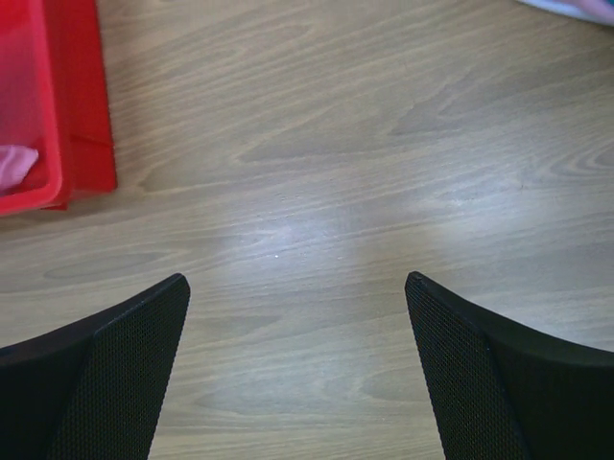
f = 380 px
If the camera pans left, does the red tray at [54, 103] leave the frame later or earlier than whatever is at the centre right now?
later
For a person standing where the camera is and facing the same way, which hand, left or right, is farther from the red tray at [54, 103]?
right
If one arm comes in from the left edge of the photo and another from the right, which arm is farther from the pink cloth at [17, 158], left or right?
right
